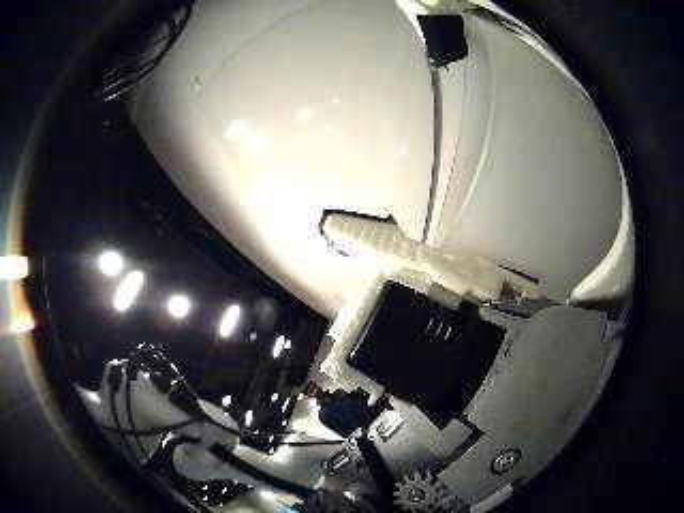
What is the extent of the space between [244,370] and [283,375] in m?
1.65

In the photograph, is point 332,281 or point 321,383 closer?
point 332,281

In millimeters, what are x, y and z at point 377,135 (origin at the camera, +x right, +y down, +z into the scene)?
(166, -500, 587)

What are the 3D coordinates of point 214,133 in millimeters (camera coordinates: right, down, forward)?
(-854, -832, 777)

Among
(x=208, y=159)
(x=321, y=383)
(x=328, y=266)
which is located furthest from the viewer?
(x=321, y=383)

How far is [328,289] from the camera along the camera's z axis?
279.2 centimetres

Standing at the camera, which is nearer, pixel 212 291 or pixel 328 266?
pixel 328 266

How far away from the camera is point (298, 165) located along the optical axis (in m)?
0.88

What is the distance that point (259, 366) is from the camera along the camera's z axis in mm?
3598

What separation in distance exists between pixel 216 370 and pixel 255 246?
3233 millimetres

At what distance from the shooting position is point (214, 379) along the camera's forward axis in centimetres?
253.7

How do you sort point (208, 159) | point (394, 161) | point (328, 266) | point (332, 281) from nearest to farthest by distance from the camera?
1. point (394, 161)
2. point (208, 159)
3. point (328, 266)
4. point (332, 281)

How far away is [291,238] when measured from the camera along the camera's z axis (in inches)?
65.26

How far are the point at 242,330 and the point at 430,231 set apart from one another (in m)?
4.22

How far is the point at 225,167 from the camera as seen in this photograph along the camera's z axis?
3.474 feet

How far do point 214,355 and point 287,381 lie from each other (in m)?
3.10

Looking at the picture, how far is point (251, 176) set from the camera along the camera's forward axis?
1.07 metres

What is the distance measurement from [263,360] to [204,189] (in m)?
4.32

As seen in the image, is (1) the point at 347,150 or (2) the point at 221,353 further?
(2) the point at 221,353

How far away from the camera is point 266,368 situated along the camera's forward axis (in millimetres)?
3660

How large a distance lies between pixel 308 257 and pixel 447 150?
5.488 ft

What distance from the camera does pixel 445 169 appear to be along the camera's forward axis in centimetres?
58.8

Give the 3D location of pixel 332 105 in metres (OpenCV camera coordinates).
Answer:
(-0.024, -0.610, 0.524)
